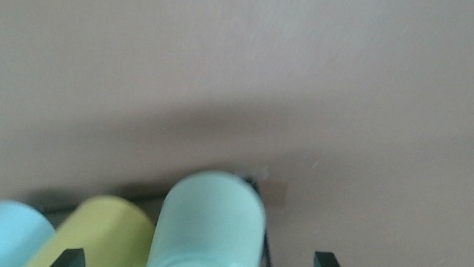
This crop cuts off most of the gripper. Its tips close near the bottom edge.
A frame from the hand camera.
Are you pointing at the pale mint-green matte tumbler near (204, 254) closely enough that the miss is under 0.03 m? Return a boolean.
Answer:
true
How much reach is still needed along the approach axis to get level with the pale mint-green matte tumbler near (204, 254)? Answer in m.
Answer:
About 0.033 m.
